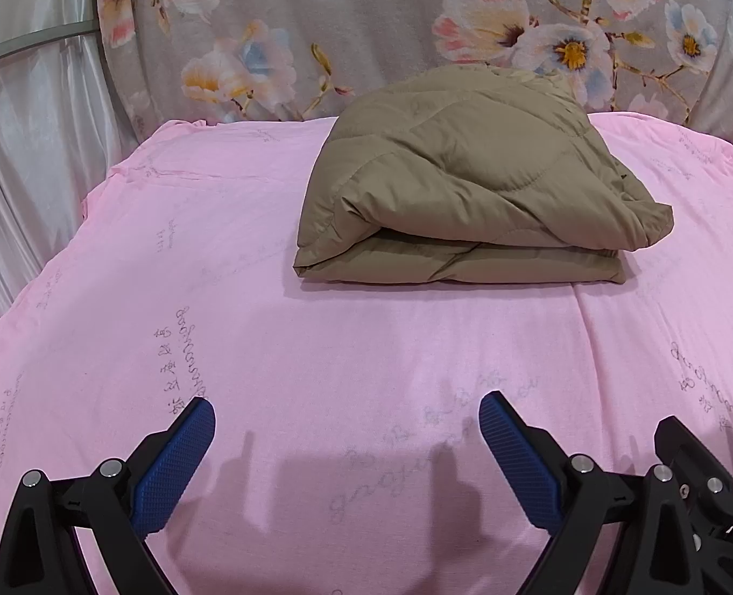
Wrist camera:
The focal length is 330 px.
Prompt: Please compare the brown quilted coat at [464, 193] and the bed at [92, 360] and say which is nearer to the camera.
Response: the brown quilted coat

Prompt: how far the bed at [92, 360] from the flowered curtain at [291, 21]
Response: 59.4 cm

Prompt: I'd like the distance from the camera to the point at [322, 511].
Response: 11.2 cm

